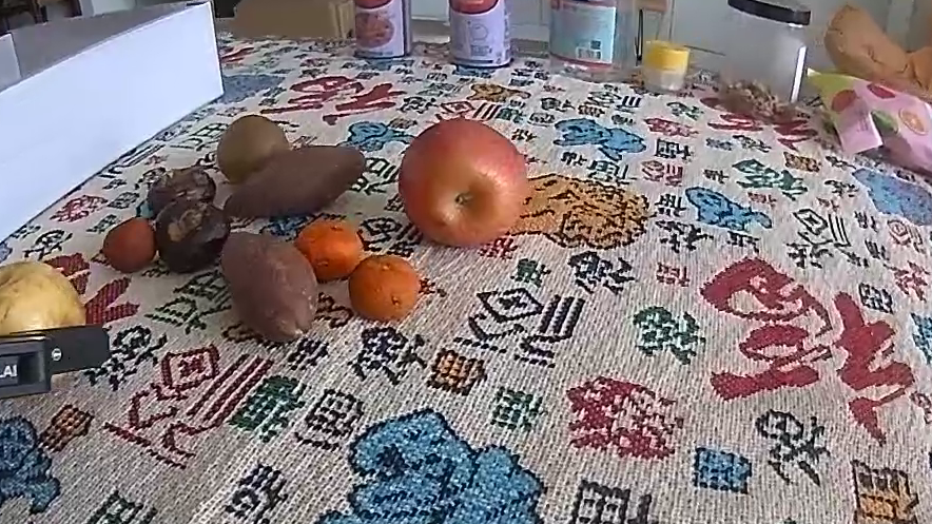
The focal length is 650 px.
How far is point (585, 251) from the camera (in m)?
0.338
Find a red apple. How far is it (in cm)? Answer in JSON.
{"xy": [463, 172], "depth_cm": 30.6}
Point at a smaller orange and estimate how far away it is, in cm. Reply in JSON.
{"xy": [381, 286], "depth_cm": 28.8}
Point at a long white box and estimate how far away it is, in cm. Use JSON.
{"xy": [41, 105], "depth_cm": 39.4}
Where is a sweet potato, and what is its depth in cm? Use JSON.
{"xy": [298, 181], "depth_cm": 36.5}
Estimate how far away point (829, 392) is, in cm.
23.8
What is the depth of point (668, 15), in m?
2.291
